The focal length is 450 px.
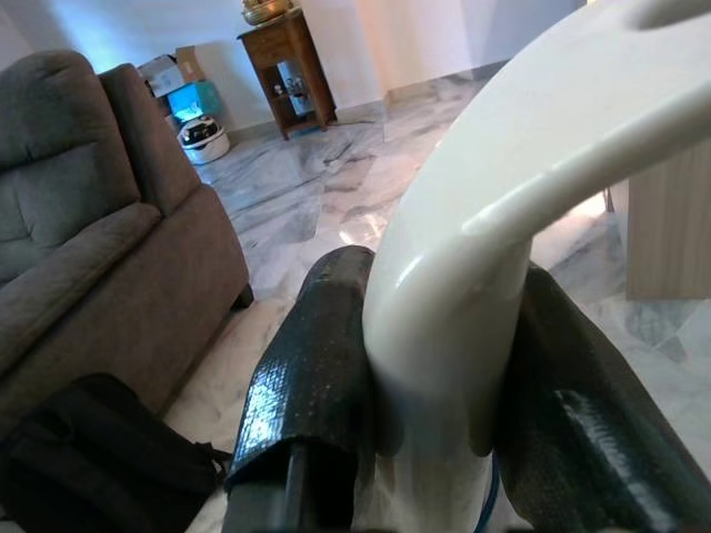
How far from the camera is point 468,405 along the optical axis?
0.062m

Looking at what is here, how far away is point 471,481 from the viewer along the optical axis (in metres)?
0.078

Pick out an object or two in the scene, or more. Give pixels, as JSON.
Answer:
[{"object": "white dustpan handle grip", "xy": [500, 212]}]

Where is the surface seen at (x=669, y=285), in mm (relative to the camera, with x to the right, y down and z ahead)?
(725, 61, 1039)

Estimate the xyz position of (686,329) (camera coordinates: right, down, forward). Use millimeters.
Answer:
(725, 153, 987)

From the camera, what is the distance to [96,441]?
921mm

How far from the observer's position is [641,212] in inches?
37.29

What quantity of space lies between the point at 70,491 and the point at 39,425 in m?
0.141

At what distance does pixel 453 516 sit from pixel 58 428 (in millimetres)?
1054

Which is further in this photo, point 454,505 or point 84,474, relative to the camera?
point 84,474

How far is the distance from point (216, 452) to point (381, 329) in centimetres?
117.2

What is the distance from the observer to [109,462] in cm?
92.6

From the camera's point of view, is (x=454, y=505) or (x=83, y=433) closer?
(x=454, y=505)

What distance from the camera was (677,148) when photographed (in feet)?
0.210

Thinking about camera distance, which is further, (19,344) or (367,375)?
(19,344)

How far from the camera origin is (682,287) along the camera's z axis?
3.375ft

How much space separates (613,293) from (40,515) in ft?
4.416

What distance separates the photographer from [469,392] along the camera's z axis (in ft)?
0.200
